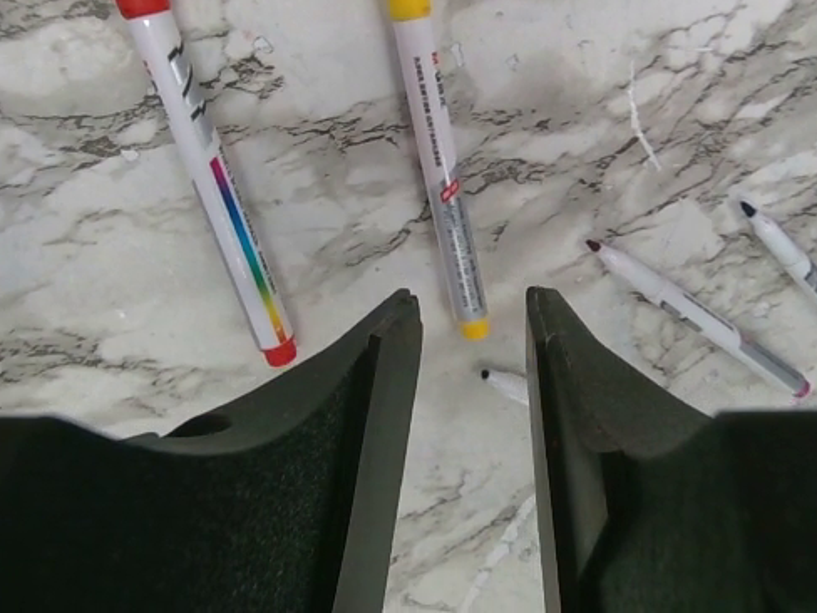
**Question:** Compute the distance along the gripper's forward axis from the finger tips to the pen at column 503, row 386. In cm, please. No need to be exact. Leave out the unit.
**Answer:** 2

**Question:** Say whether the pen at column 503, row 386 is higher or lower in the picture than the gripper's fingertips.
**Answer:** Lower.

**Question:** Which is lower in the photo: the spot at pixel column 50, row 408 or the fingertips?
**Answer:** The spot at pixel column 50, row 408.

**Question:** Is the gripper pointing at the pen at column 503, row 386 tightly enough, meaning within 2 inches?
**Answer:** No.

